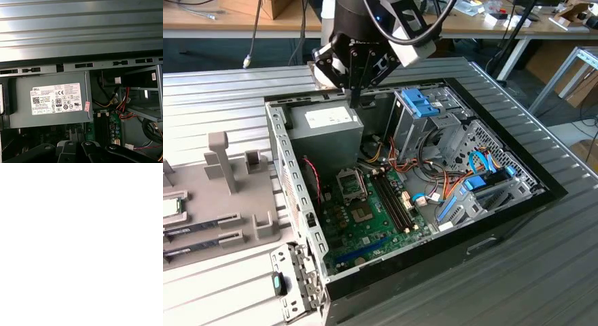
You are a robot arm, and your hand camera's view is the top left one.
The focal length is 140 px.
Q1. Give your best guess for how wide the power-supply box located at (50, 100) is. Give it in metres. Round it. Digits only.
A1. 0.08

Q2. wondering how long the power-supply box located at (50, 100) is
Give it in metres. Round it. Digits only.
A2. 0.12

